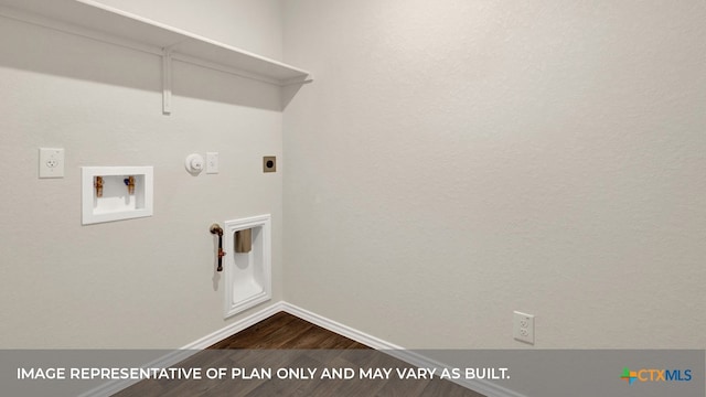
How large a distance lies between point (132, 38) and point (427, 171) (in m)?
1.58

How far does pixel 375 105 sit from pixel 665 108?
1212mm

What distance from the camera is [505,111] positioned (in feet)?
4.51

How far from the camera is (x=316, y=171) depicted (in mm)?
2092

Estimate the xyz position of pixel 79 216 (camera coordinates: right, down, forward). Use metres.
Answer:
(-1.21, 0.08, 1.36)

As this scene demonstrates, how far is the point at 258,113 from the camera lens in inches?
82.4

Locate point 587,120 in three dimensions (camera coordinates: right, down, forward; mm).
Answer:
(920, -305, 1205)

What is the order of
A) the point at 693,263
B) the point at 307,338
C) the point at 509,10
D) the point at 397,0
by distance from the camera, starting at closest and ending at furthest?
the point at 693,263 < the point at 509,10 < the point at 397,0 < the point at 307,338

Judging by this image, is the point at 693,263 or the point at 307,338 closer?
the point at 693,263

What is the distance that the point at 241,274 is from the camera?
7.23ft

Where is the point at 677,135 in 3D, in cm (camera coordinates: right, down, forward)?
(112, -22, 106)

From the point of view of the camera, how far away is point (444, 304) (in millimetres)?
1623

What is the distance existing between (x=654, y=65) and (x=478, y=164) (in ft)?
2.22

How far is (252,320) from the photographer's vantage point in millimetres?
2139

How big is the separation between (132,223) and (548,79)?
2.02 metres

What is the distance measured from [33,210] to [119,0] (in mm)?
1009

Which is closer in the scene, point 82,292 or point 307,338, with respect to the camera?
point 82,292

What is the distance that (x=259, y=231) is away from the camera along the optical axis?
2.22 metres

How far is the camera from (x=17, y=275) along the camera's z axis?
122 cm

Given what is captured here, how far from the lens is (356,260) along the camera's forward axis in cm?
195

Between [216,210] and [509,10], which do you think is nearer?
[509,10]

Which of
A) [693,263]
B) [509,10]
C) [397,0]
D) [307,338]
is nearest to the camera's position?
[693,263]

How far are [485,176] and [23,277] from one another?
201 centimetres
